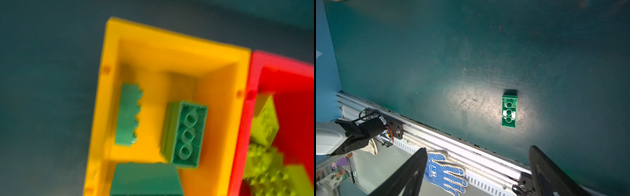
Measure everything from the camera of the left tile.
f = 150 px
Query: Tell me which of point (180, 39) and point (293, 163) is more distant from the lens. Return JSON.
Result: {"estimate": "point (293, 163)"}
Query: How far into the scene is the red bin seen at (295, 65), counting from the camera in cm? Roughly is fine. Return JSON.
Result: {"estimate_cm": 15}
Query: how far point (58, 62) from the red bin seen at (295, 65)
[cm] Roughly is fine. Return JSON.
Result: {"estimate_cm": 24}
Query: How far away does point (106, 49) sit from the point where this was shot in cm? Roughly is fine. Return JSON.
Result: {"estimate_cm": 12}
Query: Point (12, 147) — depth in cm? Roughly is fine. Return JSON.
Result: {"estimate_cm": 16}
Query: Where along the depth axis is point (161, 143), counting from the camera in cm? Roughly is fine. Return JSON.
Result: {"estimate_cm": 19}
